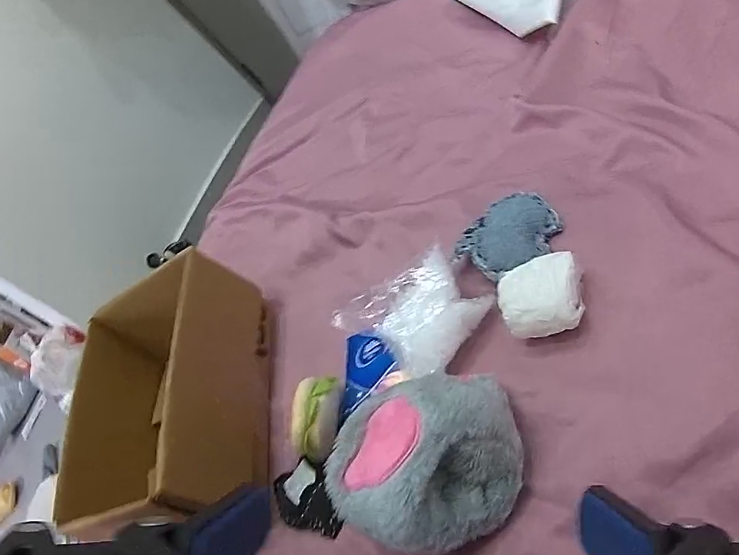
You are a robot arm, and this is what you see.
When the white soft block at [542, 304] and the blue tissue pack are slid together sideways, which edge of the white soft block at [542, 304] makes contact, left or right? left
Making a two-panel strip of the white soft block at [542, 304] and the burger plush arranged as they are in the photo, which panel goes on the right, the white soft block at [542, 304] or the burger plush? the white soft block
